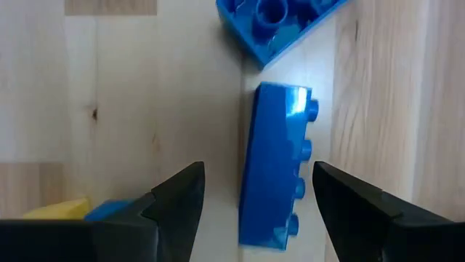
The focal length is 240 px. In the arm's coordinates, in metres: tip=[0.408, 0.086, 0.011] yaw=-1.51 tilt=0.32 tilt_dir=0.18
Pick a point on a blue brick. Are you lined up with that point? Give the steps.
Blue brick: pixel (276, 167)
Spot straight below the gripper: (258, 172)
Offset right in the image ~ 0.005 m
Offset up in the image ~ 0.006 m
Image right, in the arm's axes = (cos(yaw), sin(yaw)) = (cos(-1.51), sin(-1.51)) = (0.061, -0.998)
Image up, in the arm's axes = (-sin(yaw), cos(yaw)) = (0.998, 0.061)
Move = offset right * image right + offset up * image up = 0.005 * (0.061, -0.998) + 0.006 * (0.998, 0.061) = (0.006, -0.005) m
New position = tip + move = (0.408, 0.086) + (0.006, -0.005) = (0.414, 0.081) m
Length of the move = sqrt(0.006**2 + (-0.005)**2) = 0.008 m
Lined up (within 0.02 m)? 0.008 < 0.02, so yes
